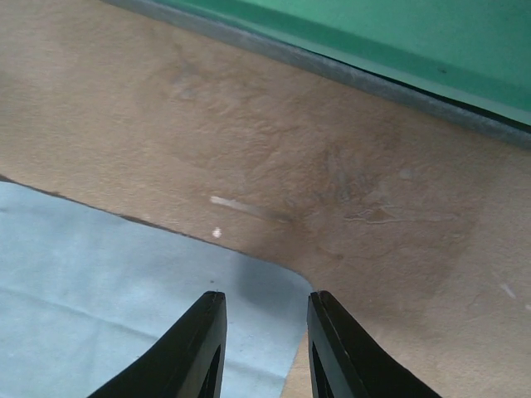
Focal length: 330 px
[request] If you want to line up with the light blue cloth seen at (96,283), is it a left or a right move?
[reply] Left!
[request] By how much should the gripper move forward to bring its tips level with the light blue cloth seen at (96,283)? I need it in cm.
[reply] Approximately 1.6 centimeters.
